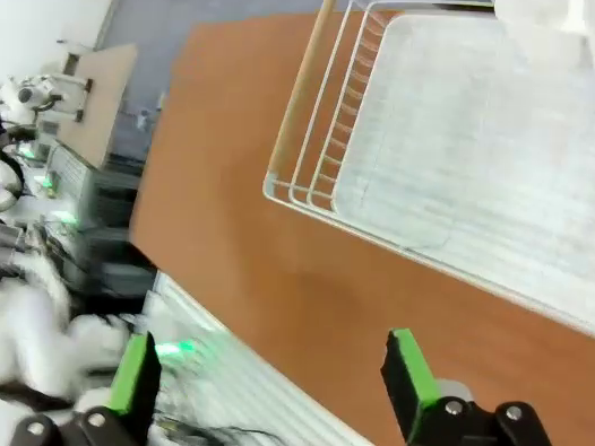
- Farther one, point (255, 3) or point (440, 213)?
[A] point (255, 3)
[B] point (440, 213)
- A
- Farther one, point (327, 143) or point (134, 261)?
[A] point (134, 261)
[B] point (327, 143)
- A
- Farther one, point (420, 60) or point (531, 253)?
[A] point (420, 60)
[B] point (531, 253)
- A
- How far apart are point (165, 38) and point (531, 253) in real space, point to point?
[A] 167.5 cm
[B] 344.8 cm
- B
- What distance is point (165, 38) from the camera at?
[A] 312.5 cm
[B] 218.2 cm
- A
